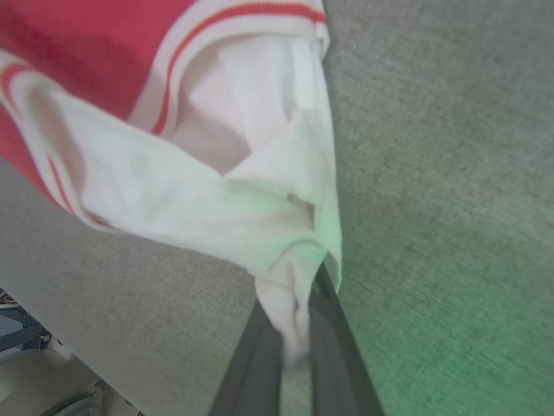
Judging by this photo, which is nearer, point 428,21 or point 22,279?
point 428,21

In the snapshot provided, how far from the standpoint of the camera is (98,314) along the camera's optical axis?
0.455 feet

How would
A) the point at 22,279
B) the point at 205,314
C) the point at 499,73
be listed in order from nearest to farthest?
1. the point at 499,73
2. the point at 205,314
3. the point at 22,279

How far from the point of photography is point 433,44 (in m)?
0.081

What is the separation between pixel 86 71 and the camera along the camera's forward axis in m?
0.114

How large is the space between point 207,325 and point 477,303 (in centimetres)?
9.8

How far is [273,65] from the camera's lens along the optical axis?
0.084 metres

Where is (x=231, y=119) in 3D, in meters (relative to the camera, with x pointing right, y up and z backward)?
(-0.015, 0.029, -0.094)

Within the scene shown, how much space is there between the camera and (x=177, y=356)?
126 mm

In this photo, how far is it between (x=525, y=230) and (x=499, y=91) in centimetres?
4.1

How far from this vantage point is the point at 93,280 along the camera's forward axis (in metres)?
0.137

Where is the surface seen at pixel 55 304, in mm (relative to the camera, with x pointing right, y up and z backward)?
(-113, -49, -149)

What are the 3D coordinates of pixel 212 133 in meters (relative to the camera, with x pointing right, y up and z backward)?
(-0.022, 0.025, -0.098)

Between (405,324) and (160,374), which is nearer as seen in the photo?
(405,324)

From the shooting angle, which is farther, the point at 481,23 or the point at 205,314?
the point at 205,314

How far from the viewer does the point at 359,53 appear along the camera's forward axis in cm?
8.7

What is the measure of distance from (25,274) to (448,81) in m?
0.210

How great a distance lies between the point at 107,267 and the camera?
13.3cm

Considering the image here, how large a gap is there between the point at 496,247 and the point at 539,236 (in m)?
0.012

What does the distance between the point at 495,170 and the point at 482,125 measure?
14 millimetres

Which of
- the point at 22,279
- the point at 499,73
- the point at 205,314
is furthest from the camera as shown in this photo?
the point at 22,279

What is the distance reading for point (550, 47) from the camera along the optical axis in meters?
0.073

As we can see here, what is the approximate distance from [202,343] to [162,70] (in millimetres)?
106
